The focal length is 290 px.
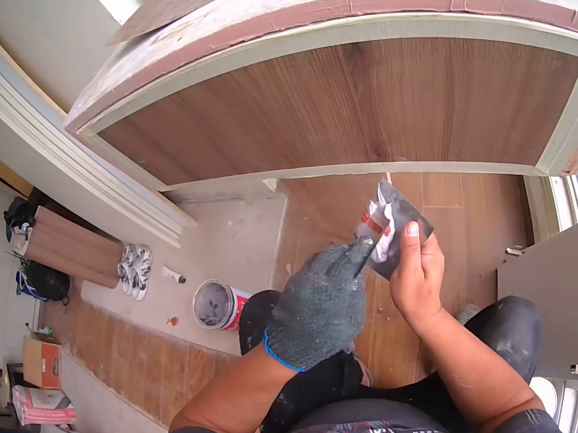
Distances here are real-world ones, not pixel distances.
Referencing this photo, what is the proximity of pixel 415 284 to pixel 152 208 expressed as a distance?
44.04 inches

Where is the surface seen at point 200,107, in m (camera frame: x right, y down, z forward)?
(-0.109, -0.130, 0.314)

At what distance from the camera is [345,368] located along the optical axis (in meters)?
0.45

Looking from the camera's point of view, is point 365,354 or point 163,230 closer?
point 365,354

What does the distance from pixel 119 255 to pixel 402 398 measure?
1523 millimetres

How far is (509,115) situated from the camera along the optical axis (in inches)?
8.53

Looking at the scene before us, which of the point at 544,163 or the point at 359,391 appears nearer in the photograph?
the point at 544,163

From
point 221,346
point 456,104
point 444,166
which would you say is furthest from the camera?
point 221,346

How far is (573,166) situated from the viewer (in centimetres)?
23.2

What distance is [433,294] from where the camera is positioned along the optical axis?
0.29 m

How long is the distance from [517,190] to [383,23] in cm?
95.2

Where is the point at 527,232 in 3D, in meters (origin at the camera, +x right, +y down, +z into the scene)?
(0.765, 0.034, 0.690)

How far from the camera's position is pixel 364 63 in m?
0.22

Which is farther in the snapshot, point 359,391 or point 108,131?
point 359,391

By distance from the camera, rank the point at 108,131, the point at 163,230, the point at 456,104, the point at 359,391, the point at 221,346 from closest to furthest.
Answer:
the point at 456,104 → the point at 108,131 → the point at 359,391 → the point at 221,346 → the point at 163,230

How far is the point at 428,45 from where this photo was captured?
183 millimetres

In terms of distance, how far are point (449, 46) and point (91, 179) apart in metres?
1.11

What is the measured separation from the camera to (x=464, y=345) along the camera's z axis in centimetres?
27.8

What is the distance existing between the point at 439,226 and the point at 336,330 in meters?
0.75

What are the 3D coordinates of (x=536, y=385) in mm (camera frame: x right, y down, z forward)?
(556, 384, 382)

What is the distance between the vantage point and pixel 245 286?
43.97 inches

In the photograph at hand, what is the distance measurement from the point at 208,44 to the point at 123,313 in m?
1.49

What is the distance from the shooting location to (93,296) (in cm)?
146.8
